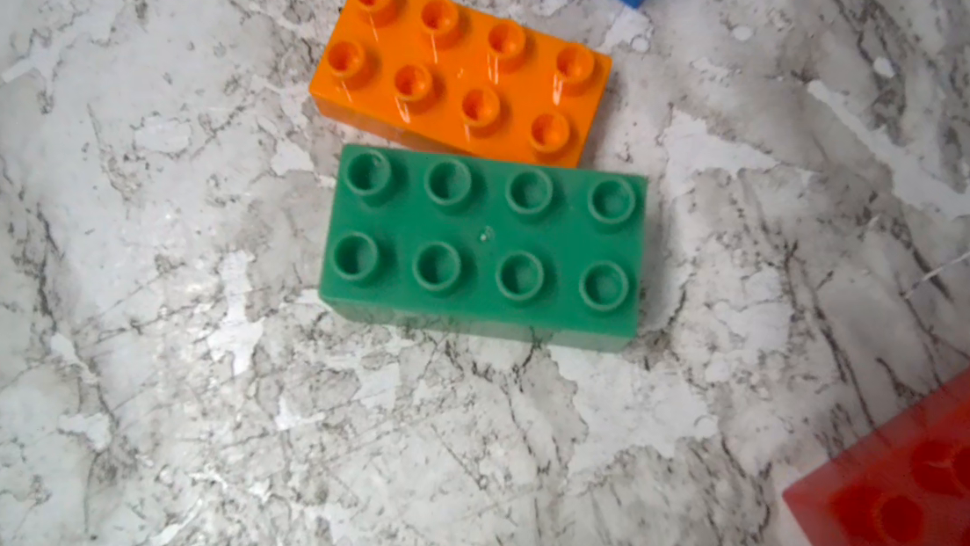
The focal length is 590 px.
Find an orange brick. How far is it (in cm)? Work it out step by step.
Location: (437, 75)
Endpoints: (330, 38), (590, 129)
Apparent span = sqrt((590 - 330)^2 + (129 - 38)^2) = 275 px
True span ≈ 6.2 cm
Distance = focal length * true span / apparent span = 590 * 6.2 / 275 = 13.3 cm
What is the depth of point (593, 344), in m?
0.13
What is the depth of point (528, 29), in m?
0.14
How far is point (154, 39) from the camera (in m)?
0.15
